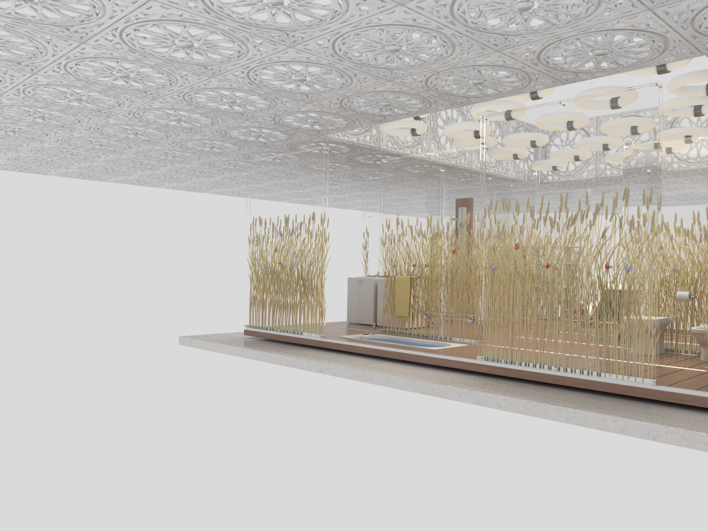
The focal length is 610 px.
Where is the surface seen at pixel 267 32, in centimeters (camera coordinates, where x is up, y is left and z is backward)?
(183, 68, -482)

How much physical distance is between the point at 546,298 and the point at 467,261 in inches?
87.8

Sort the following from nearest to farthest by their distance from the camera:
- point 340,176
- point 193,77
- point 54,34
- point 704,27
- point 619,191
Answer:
point 704,27, point 54,34, point 619,191, point 193,77, point 340,176

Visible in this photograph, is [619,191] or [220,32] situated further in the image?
[619,191]

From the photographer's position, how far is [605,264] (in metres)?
5.56

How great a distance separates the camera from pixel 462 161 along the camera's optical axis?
8.20 metres

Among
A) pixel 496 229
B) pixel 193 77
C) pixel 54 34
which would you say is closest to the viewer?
pixel 54 34

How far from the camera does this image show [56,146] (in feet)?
31.9

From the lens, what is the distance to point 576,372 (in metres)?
5.73

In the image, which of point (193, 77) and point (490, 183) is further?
point (490, 183)

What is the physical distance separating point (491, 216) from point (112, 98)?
4354mm

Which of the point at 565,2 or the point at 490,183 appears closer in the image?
the point at 565,2

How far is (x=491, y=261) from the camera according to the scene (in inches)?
252

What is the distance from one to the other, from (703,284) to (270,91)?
5464 millimetres

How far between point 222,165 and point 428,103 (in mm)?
5501

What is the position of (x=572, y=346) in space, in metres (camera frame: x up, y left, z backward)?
(-0.76, -2.05, -5.77)

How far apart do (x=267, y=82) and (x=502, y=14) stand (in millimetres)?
2612

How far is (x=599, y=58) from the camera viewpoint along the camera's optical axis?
5.25 meters

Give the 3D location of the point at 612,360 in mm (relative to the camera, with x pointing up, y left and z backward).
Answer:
(-852, -2321, -5496)

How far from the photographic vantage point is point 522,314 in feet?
20.2

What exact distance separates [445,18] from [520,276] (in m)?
2.74

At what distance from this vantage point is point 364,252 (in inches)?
442

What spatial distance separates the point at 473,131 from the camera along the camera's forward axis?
9403 millimetres
